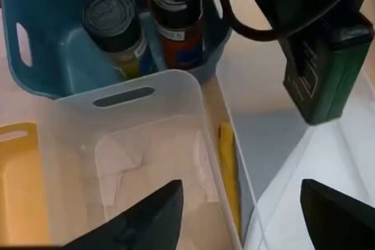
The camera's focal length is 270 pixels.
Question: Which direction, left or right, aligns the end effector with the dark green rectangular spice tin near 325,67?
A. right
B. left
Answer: A

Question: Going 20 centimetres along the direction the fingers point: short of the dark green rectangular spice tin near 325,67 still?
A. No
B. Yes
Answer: A

